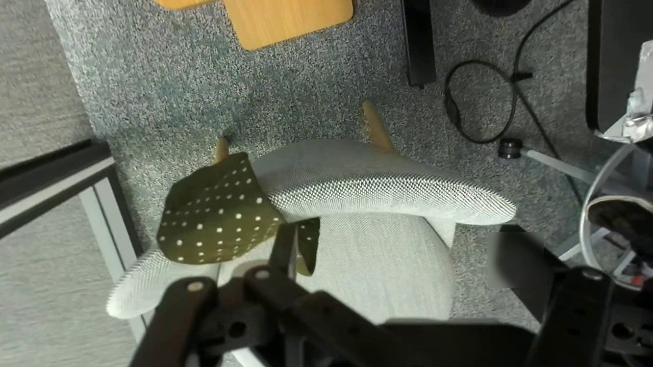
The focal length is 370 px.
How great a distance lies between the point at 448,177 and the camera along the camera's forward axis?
1.001 feet

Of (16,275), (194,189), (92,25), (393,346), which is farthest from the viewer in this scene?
(16,275)

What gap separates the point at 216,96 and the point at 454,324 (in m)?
1.057

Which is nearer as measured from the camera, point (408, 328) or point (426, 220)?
point (408, 328)

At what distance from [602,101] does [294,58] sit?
83.7 cm

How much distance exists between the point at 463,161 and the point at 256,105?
656mm

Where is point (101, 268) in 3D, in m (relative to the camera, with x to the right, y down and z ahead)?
(-0.734, 0.271, 1.216)

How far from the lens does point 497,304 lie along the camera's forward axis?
132.0cm

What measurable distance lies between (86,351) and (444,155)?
138.3 cm

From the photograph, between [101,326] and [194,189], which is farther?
[101,326]

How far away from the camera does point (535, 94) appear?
1.121 metres

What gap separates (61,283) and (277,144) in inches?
33.55

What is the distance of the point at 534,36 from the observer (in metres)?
1.071

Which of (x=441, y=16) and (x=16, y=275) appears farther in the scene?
(x=16, y=275)

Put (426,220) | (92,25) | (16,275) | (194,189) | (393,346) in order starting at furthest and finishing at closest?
(16,275)
(92,25)
(426,220)
(194,189)
(393,346)

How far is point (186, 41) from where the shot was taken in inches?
39.63

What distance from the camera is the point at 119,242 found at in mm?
1132

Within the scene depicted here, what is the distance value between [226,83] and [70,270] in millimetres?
804

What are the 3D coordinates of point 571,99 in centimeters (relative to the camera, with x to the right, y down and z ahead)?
(73.4, -26.0, 113.1)

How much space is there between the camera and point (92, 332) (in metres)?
1.283

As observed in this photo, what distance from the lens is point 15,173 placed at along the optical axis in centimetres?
79.0

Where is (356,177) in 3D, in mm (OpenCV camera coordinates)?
(22, -6, 287)

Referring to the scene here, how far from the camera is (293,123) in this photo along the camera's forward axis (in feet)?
3.588
